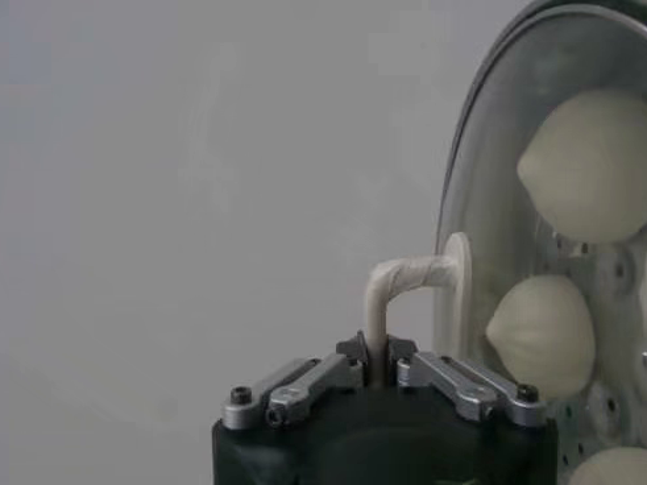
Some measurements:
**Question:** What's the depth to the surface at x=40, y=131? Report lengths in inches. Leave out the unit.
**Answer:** 21.6

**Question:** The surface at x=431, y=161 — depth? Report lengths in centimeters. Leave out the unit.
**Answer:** 54.2

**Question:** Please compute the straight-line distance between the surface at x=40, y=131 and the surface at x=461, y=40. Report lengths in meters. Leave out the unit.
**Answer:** 0.539

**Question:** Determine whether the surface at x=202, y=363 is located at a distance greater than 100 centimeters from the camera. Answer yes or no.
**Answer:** No.

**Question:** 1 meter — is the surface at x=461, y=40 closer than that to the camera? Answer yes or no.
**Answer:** Yes.

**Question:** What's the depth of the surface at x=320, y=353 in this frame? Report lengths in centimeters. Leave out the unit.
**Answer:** 53.3

